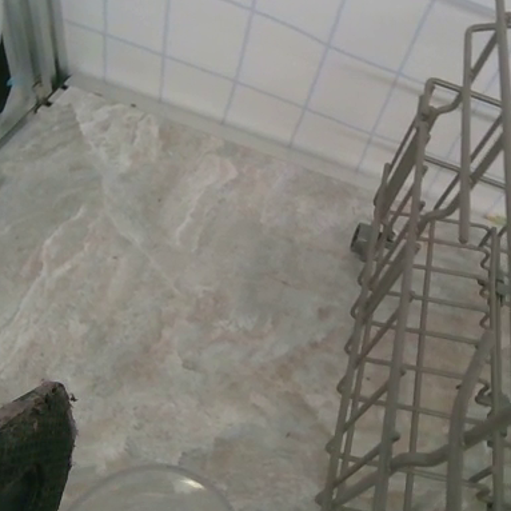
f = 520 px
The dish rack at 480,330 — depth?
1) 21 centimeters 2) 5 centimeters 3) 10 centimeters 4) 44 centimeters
4
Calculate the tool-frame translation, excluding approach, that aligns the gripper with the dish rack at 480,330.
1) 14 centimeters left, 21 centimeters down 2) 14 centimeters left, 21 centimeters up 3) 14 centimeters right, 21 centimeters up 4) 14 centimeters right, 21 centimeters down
4
